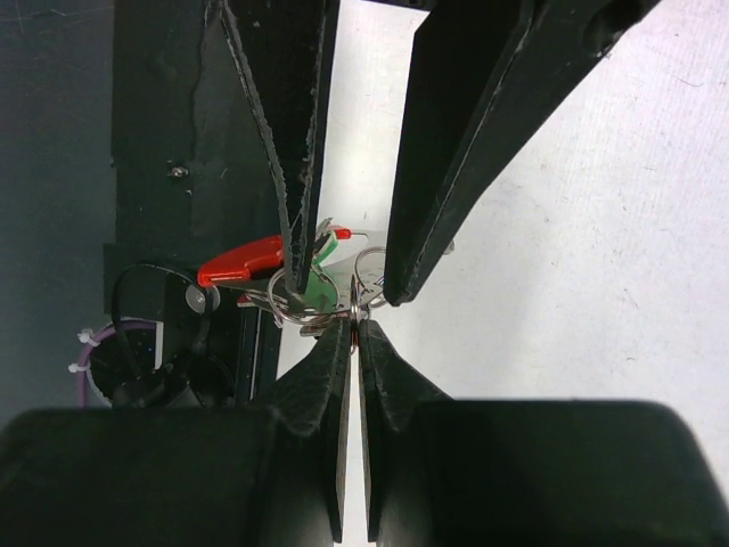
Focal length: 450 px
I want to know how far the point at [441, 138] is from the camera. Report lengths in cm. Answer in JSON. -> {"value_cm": 9.7}
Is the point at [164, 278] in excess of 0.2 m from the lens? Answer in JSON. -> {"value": true}
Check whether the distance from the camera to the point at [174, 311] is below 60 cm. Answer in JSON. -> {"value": true}
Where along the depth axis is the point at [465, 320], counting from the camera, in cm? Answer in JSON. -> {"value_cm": 39.5}
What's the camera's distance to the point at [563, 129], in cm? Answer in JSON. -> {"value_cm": 35.5}
